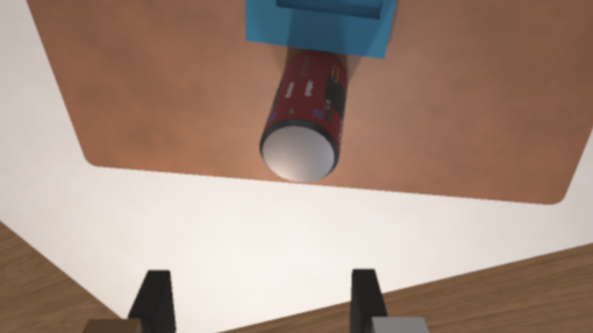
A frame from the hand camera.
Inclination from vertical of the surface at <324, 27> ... 90°
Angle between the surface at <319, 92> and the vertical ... 0°
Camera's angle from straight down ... 42°
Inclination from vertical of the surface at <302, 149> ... 90°
